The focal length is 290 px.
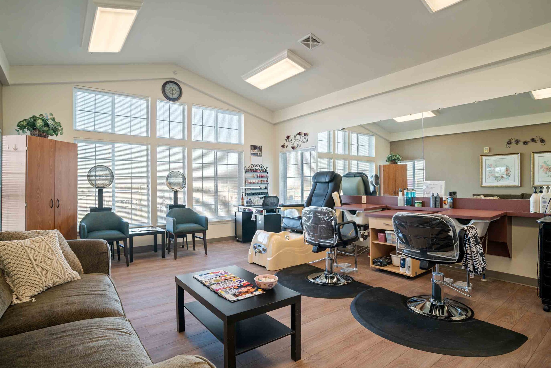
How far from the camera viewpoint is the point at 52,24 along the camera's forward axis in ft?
11.2

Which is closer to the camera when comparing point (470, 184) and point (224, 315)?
point (224, 315)

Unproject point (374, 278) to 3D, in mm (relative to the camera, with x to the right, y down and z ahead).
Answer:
(1210, 1147, 3573)

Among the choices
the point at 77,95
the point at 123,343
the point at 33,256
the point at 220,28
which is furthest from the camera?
the point at 77,95

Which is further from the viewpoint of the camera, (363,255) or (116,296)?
(363,255)

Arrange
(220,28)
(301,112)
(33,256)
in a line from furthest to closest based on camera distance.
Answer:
(301,112), (220,28), (33,256)

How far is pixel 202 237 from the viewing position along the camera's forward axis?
5.07 meters

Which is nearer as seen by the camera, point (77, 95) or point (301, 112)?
point (77, 95)

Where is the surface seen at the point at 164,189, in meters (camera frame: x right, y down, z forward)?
(-2.11, 0.11, 5.60)

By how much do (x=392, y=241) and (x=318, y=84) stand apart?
2.94m

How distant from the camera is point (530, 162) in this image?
3.10 m

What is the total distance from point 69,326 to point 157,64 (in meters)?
4.91

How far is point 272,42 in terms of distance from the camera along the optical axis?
4.17 metres

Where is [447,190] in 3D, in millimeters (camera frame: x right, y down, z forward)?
(2208, 91, 3783)

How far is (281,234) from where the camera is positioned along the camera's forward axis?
4239mm

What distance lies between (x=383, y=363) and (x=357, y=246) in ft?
10.5

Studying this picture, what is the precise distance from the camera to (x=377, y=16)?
10.9ft

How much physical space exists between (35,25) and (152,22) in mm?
1244

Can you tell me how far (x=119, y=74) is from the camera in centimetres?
501

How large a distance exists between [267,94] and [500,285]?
4.79 metres

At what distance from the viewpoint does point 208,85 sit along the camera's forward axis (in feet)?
19.5

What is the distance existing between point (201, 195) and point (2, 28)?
3668 millimetres

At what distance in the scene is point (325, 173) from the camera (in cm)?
478
